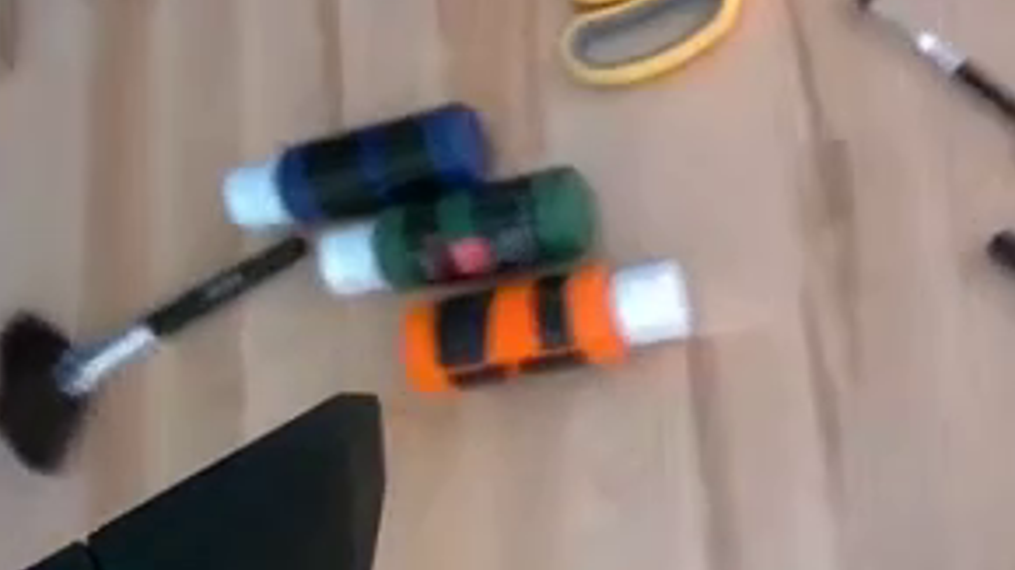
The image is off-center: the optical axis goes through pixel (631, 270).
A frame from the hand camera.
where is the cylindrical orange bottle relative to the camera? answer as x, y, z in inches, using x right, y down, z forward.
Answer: -0.9, 0.9, 15.5
